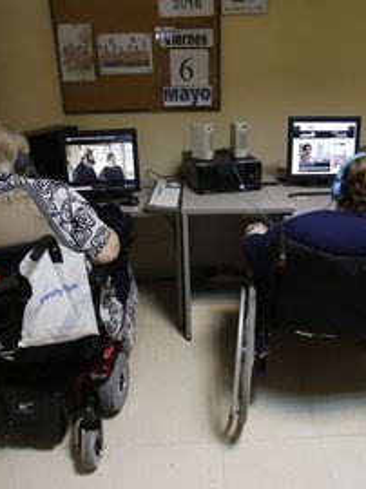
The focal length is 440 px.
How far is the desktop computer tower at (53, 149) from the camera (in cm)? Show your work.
Endpoints: (58, 124), (58, 180)
True size ≈ 27.6 cm
Apparent size = 180 − 124 = 56 px
Depth = focal length × true size ÷ apparent size = 440 × 27.6 ÷ 56 = 216.9 cm
